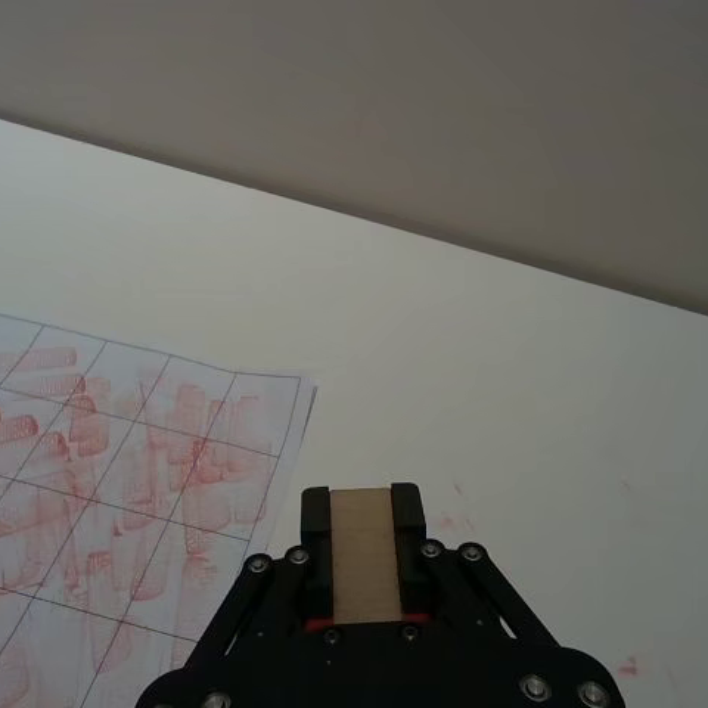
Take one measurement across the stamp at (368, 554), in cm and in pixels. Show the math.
Real size ≈ 1.6 cm
Edges: (332, 556), (396, 554)
Apparent size = sqrt((396 - 332)^2 + (556 - 554)^2) = 64 px
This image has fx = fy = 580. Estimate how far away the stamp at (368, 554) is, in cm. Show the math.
Depth = focal length * real size / apparent size = 580 * 1.6 / 64 = 14.5 cm
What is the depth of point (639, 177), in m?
0.288
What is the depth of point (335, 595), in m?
0.142
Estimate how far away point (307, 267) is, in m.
0.322
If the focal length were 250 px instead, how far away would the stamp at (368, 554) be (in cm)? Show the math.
Depth = focal length * real size / apparent size = 250 * 1.6 / 64 = 6.2 cm
